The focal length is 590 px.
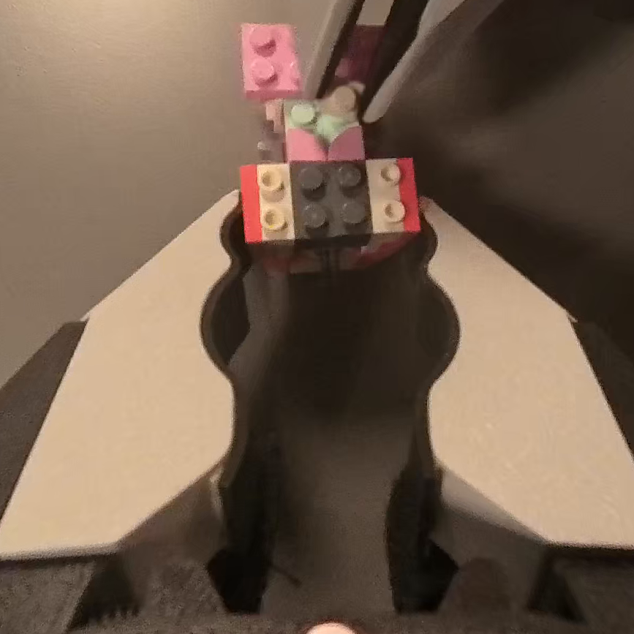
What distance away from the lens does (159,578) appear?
0.062 m

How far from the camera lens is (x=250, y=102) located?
0.516 feet

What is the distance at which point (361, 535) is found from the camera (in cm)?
14.4

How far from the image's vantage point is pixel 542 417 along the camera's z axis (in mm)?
78

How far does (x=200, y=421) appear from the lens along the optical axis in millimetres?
79

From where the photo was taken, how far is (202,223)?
0.393 feet

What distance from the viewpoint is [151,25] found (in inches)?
6.23

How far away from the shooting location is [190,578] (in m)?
0.062
